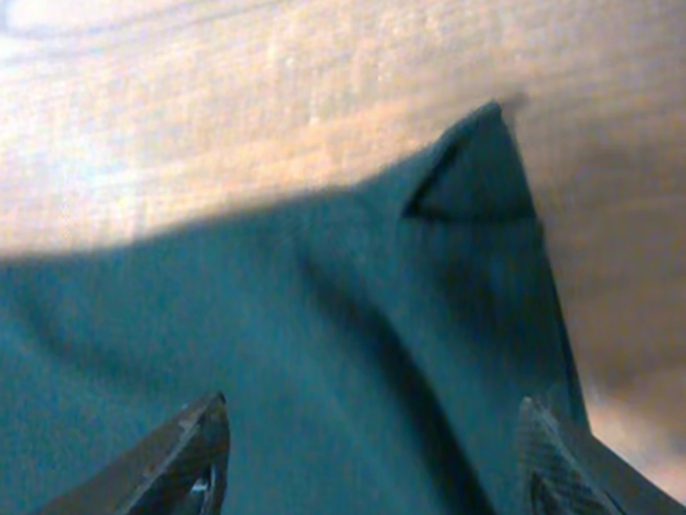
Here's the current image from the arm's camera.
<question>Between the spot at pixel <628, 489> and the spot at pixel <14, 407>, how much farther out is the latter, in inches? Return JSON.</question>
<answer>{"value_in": 6.9}</answer>
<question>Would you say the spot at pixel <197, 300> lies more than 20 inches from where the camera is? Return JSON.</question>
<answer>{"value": false}</answer>
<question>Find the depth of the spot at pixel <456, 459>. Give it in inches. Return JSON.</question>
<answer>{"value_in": 6.2}</answer>
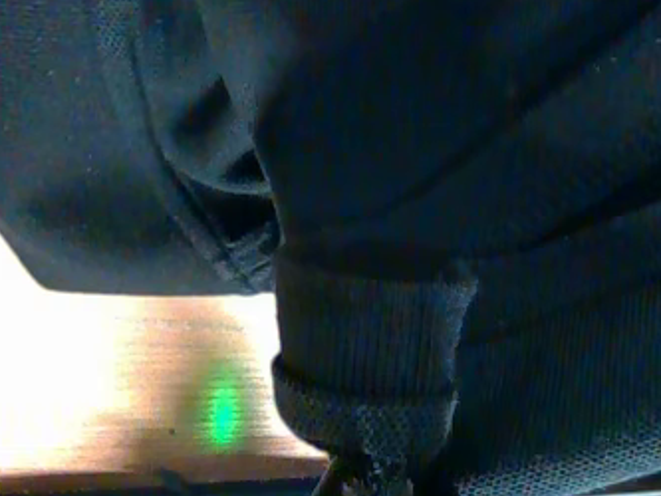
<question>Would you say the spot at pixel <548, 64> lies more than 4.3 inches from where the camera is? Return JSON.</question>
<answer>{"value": true}</answer>
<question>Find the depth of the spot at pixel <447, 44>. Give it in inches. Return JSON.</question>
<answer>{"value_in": 5.5}</answer>
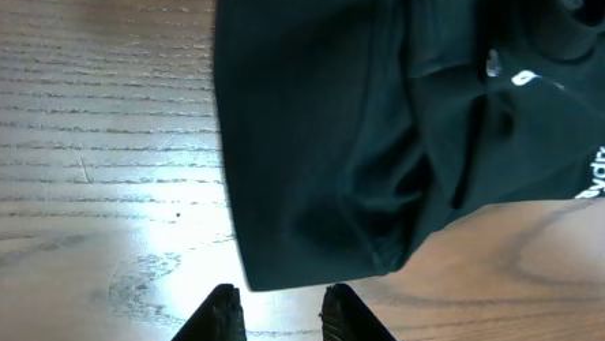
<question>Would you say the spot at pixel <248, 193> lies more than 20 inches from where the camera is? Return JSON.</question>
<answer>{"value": false}</answer>
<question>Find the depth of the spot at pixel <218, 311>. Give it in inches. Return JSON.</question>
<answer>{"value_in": 3.1}</answer>
